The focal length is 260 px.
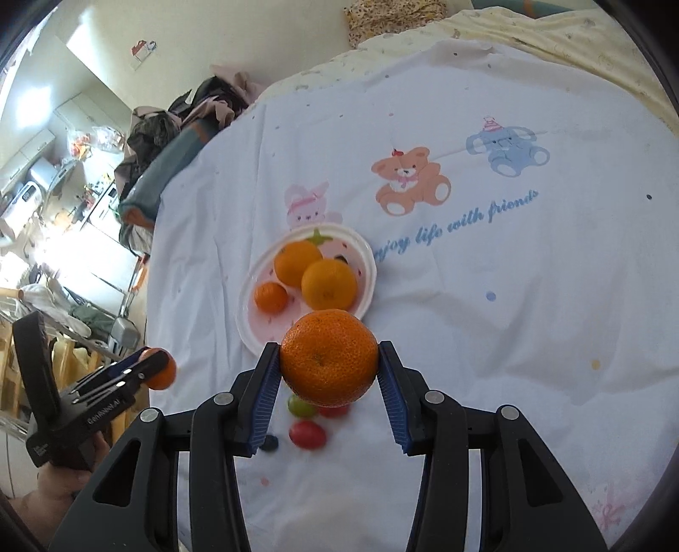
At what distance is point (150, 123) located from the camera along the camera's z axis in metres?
0.61

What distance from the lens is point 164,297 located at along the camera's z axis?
47.0cm

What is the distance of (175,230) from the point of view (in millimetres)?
502

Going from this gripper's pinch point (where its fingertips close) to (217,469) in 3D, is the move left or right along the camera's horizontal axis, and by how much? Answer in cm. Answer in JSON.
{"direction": "left", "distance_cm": 2.8}

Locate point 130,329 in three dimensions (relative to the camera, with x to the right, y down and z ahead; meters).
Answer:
(-1.493, 0.355, 1.532)

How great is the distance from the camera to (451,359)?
0.21m

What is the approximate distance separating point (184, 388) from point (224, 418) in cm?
34.6

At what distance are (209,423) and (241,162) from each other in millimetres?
644

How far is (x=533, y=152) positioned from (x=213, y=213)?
2.025 feet

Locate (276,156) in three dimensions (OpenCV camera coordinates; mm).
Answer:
(-116, -278, 522)

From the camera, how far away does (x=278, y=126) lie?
0.59 m

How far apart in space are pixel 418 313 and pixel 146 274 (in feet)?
8.53

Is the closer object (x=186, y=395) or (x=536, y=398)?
(x=536, y=398)

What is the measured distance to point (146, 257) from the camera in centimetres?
222.0

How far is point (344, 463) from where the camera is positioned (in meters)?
0.21

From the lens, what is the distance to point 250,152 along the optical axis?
57.6cm

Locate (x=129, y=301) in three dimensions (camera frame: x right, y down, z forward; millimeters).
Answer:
(-1945, 182, 1997)

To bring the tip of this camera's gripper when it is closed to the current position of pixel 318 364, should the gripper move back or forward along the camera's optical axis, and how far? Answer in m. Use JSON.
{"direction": "back", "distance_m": 0.026}

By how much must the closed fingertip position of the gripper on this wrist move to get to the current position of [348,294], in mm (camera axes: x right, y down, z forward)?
(19, -24, 152)

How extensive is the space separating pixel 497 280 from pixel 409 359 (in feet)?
0.39

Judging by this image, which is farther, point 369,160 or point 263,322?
point 369,160

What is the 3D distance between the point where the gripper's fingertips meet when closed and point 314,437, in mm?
155

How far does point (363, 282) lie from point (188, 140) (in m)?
0.78

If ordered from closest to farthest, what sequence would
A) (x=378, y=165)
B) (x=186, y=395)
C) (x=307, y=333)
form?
(x=307, y=333) → (x=186, y=395) → (x=378, y=165)

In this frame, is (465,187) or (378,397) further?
(465,187)

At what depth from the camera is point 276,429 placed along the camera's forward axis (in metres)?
0.26

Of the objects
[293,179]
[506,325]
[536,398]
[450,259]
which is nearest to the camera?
[536,398]
